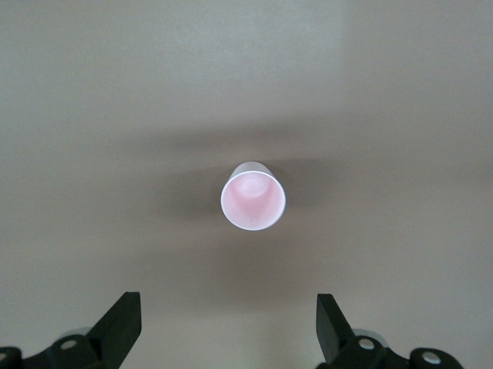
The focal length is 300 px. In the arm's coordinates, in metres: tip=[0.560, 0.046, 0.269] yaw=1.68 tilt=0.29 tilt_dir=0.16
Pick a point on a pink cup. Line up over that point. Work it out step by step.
Pink cup: at (252, 196)
Spot straight below the gripper: (237, 173)
Gap right in the picture ≈ 0.020 m
Gap up in the picture ≈ -0.051 m
Picture right, in the arm's axes = (cos(yaw), sin(yaw)) = (cos(1.68), sin(1.68)) = (-0.109, 0.994)
Picture up, in the arm's axes = (-sin(yaw), cos(yaw)) = (-0.994, -0.109)
Move = gap right × picture right + gap up × picture up = 0.020 × (-0.109, 0.994) + (-0.051) × (-0.994, -0.109) = (0.049, 0.025) m
Goal = tip + move = (0.560, 0.046) + (0.049, 0.025) = (0.609, 0.071) m
Length of the move = √(0.049² + 0.025²) = 0.055 m
Lined up before the move (within 0.02 m)? 0.055 ≥ 0.02, so no
